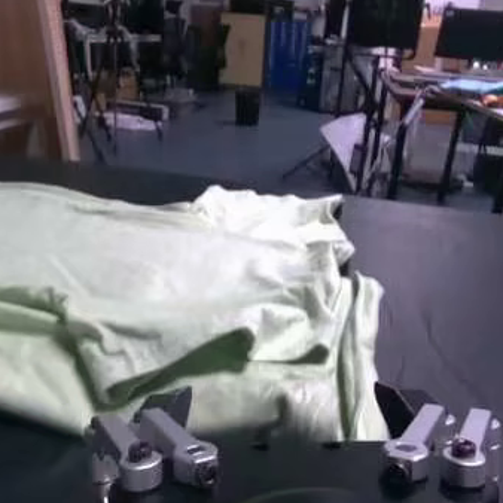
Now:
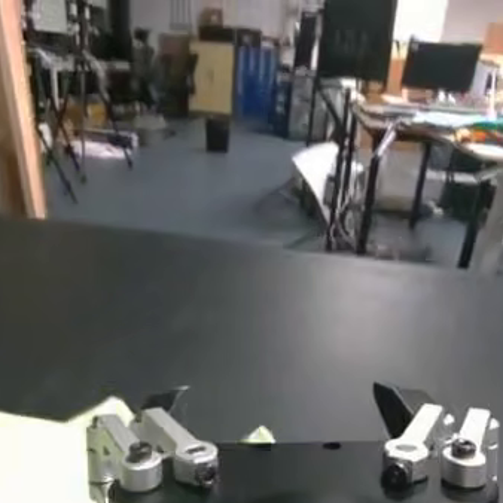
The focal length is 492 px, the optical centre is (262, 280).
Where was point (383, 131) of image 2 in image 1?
[411, 99]
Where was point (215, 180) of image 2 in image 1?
[244, 152]
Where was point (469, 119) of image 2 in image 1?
[499, 85]
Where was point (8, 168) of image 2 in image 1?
[47, 131]
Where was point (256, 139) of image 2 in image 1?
[286, 112]
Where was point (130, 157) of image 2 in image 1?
[160, 128]
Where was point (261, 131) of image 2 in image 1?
[291, 105]
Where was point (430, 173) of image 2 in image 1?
[462, 145]
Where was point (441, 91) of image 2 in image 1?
[476, 61]
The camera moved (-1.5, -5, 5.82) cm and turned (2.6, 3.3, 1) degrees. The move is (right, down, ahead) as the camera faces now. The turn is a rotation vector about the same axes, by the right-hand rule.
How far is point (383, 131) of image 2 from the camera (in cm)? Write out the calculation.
In image 1: (411, 99)
Lens distortion: small
Corrected for the turn = (411, 99) rotated by (-2.6, -3.3, -1) degrees = (376, 124)
Disparity in x = 376 − 383 = -7 px, too small to triangulate
Depth by eye ≈ 208.6 cm
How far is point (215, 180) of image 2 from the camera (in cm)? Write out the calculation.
In image 1: (244, 152)
Lens distortion: small
Corrected for the turn = (244, 152) rotated by (-2.6, -3.3, -1) degrees = (214, 176)
Disparity in y = 176 − 180 = -4 px, too small to triangulate
Depth by eye ≈ 408.8 cm
